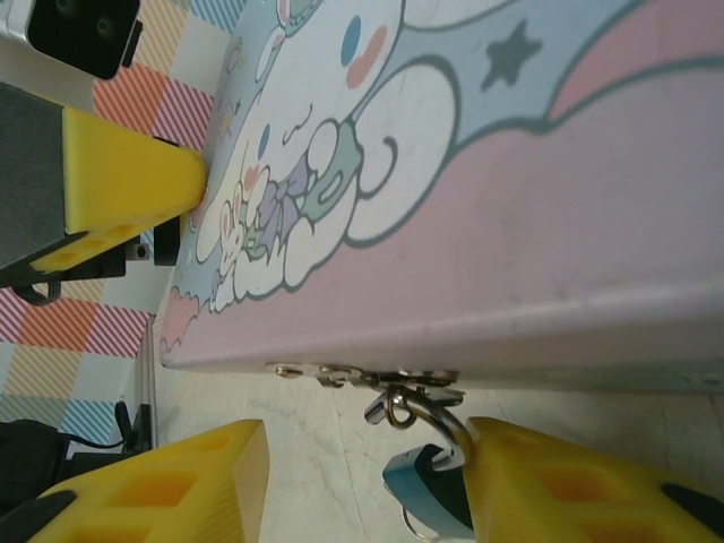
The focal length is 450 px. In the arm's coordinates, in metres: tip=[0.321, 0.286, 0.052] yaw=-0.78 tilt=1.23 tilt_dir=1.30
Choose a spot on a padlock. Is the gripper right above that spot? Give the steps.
Padlock: at (421, 489)
Where the gripper would land: (392, 443)
Gap right in the picture ≈ 0.006 m
Gap up in the picture ≈ -0.009 m
Picture right, in the arm's axes = (cos(yaw), sin(yaw)) = (cos(-0.78), sin(-0.78)) = (0.711, -0.703)
Picture up, in the arm's axes = (-sin(yaw), cos(yaw)) = (0.703, 0.711)
Move = gap right * picture right + gap up * picture up = 0.006 * (0.711, -0.703) + (-0.009) * (0.703, 0.711) = (-0.002, -0.011) m
Target = tip + move = (0.321, 0.286) + (-0.002, -0.011) = (0.319, 0.275) m
Length of the move = sqrt((-0.002)^2 + (-0.011)^2) = 0.011 m
Lined up (within 0.02 m)? 0.011 < 0.02, so yes
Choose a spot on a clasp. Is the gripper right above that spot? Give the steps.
Clasp: at (339, 373)
Where the gripper would land: (392, 443)
Gap right in the picture ≈ 0.023 m (measured in the arm's xy plane; from this camera angle, the point appears left of the landing spot)
Gap up in the picture ≈ 0.006 m
Picture right, in the arm's axes = (cos(yaw), sin(yaw)) = (cos(-0.78), sin(-0.78)) = (0.711, -0.703)
Picture up, in the arm's axes = (-sin(yaw), cos(yaw)) = (0.703, 0.711)
Move = gap right * picture right + gap up * picture up = 0.023 * (0.711, -0.703) + 0.006 * (0.703, 0.711) = (0.021, -0.012) m
Target = tip + move = (0.321, 0.286) + (0.021, -0.012) = (0.342, 0.274) m
Length of the move = sqrt(0.021^2 + (-0.012)^2) = 0.024 m
Lined up (within 0.02 m)? 0.024 >= 0.02, so no
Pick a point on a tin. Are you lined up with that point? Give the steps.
Tin: at (543, 170)
Where the gripper would land: (392, 443)
Gap right in the picture ≈ 0.067 m
Gap up in the picture ≈ 0.006 m
Picture right, in the arm's axes = (cos(yaw), sin(yaw)) = (cos(-0.78), sin(-0.78)) = (0.711, -0.703)
Picture up, in the arm's axes = (-sin(yaw), cos(yaw)) = (0.703, 0.711)
Move = gap right * picture right + gap up * picture up = 0.067 * (0.711, -0.703) + 0.006 * (0.703, 0.711) = (0.052, -0.043) m
Target = tip + move = (0.321, 0.286) + (0.052, -0.043) = (0.373, 0.243) m
Length of the move = sqrt(0.052^2 + (-0.043)^2) = 0.067 m
Lined up (within 0.02 m)? 0.067 >= 0.02, so no
